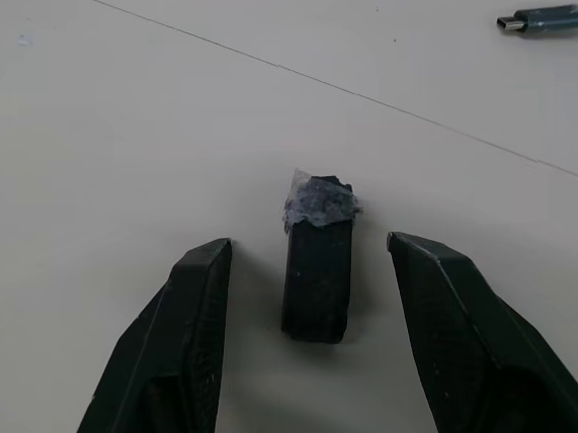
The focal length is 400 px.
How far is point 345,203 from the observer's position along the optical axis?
0.338ft

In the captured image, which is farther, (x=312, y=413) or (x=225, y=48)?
(x=225, y=48)

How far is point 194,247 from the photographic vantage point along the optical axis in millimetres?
97

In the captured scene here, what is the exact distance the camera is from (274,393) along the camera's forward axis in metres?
0.096

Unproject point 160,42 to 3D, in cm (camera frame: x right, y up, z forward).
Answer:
(-4.5, 6.1, 13.5)

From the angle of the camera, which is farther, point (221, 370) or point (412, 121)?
point (412, 121)

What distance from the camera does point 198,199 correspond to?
112 mm

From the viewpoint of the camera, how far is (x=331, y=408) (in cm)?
9.5

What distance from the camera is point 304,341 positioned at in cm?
9.7

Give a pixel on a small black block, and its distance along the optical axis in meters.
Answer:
[317,272], 0.098 meters

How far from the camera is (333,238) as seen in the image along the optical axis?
0.328 ft

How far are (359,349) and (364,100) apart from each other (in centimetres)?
7.9

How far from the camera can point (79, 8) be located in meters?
0.138

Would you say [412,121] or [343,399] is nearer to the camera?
[343,399]

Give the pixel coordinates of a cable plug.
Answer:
(547, 19)

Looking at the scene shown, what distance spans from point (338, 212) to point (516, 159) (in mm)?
70

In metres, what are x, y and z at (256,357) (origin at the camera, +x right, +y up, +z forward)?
(-0.008, -0.035, 0.099)

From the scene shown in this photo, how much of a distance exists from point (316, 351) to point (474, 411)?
4.2cm
